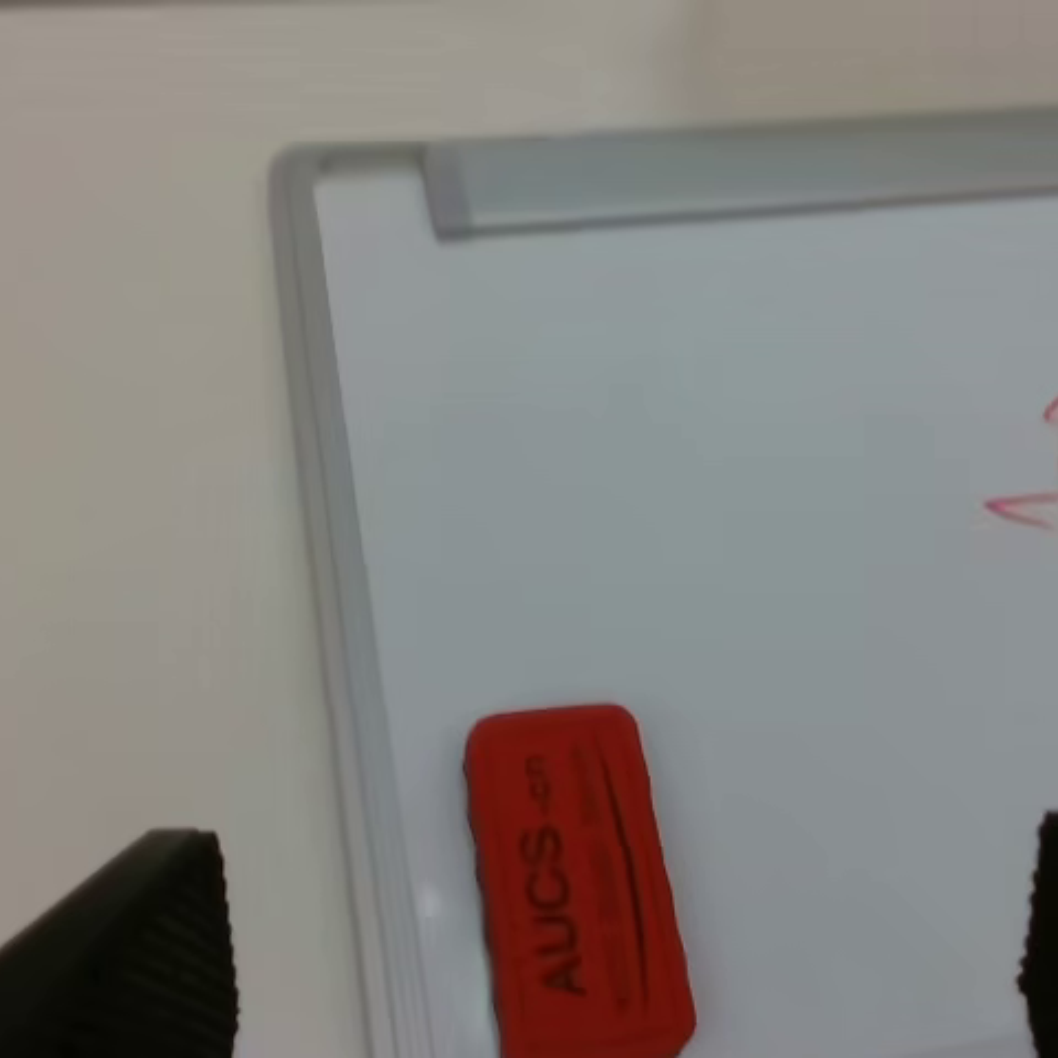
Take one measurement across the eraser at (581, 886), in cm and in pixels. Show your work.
Actual size ≈ 5.7 cm
Opposite edges: (483, 899), (667, 875)
Size in pixels = √((667 − 483)² + (899 − 875)²) = 186 px
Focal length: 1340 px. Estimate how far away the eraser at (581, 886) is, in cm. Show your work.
Distance = focal length × actual size ÷ size in pixels = 1340 × 5.7 ÷ 186 = 41.1 cm
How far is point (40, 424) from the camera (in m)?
0.49
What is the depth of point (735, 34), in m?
0.62
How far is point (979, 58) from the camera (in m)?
0.63
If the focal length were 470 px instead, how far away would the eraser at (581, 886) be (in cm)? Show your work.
Distance = focal length × actual size ÷ size in pixels = 470 × 5.7 ÷ 186 = 14.4 cm
